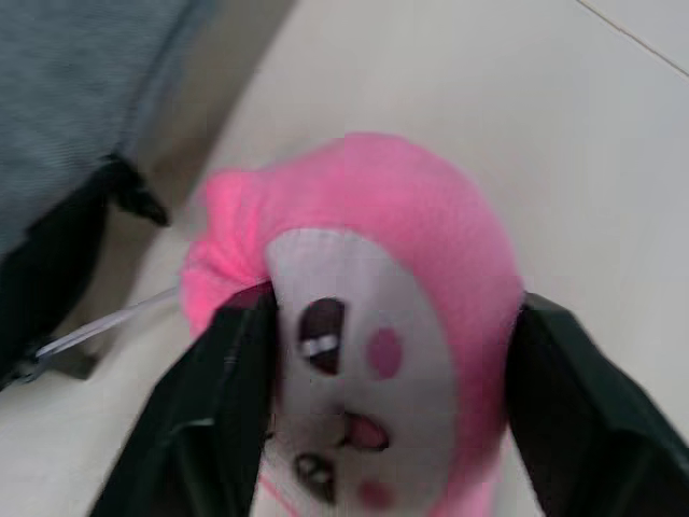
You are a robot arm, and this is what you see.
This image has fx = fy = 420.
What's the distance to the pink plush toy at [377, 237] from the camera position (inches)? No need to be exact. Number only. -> 3
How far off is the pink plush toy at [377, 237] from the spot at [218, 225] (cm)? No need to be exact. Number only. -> 4
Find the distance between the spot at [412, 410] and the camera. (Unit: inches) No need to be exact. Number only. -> 3
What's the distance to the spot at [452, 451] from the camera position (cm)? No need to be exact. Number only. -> 8
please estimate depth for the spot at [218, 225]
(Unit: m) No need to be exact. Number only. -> 0.10
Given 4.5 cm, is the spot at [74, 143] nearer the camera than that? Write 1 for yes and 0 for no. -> 0
